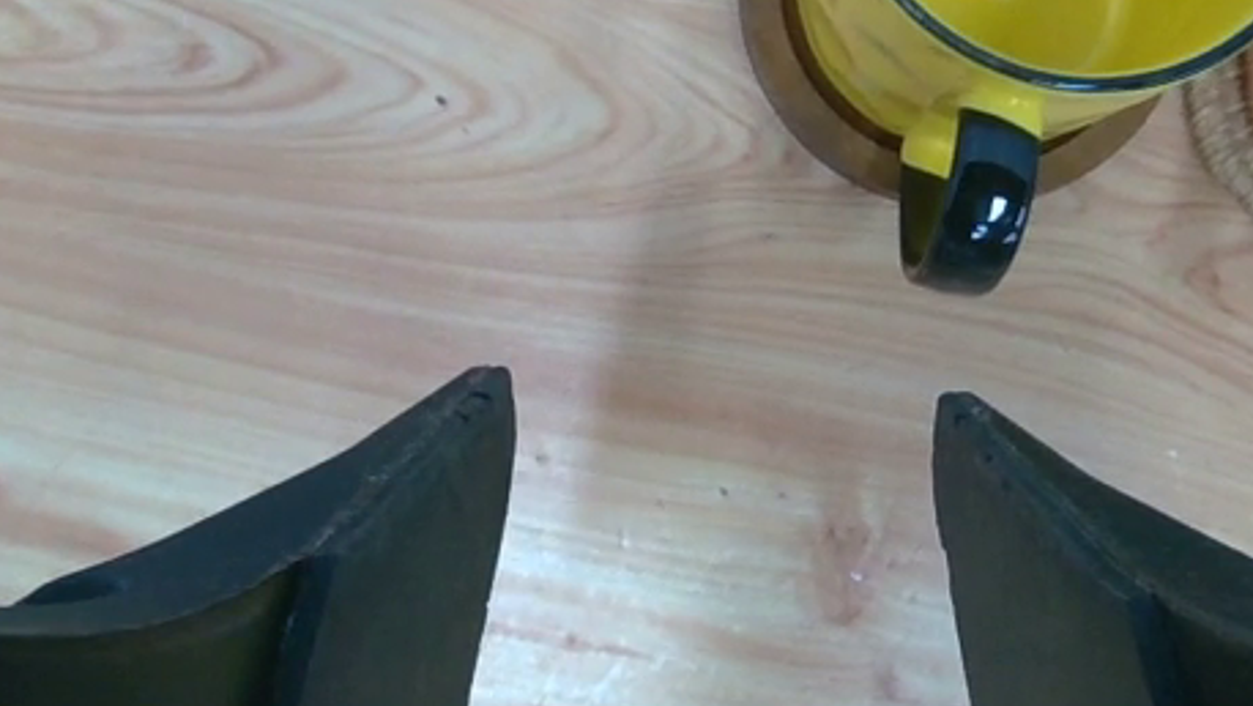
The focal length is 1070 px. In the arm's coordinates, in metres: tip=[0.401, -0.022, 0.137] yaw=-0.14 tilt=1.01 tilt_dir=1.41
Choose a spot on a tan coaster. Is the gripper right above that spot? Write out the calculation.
Tan coaster: at (1235, 149)
Going straight down, the gripper lands at: (708, 415)
Offset right in the image ~ 0.129 m
Offset up in the image ~ 0.068 m
Image right, in the arm's axes = (cos(yaw), sin(yaw)) = (cos(-0.14), sin(-0.14)) = (0.990, -0.140)
Image up, in the arm's axes = (-sin(yaw), cos(yaw)) = (0.140, 0.990)
Move = offset right * image right + offset up * image up = 0.129 * (0.990, -0.140) + 0.068 * (0.140, 0.990) = (0.137, 0.049) m
Goal = tip + move = (0.401, -0.022) + (0.137, 0.049) = (0.538, 0.027) m
Distance to move = sqrt(0.137**2 + 0.049**2) = 0.145 m
Lined up (within 0.02 m)? 0.145 >= 0.02, so no
